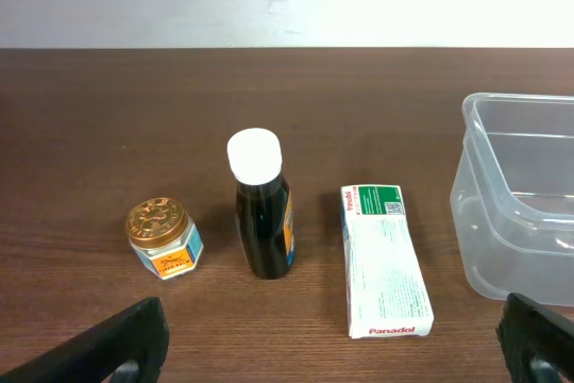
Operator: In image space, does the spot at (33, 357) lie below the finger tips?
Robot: yes
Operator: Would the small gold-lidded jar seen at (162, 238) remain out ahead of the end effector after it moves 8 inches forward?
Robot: no
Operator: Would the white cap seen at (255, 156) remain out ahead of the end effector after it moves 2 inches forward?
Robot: yes
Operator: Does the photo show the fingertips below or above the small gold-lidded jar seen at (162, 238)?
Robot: below
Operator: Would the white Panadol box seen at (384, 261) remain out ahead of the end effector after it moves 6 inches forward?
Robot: no
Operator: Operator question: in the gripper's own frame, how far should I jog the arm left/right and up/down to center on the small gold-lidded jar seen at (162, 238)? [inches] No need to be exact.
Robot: left: 5 inches; down: 2 inches
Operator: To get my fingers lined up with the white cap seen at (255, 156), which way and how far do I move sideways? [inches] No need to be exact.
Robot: left: 2 inches
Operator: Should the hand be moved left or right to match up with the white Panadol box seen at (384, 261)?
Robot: right
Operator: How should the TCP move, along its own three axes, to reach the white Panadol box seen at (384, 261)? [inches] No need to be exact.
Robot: right: 1 inch; down: 3 inches; forward: 5 inches
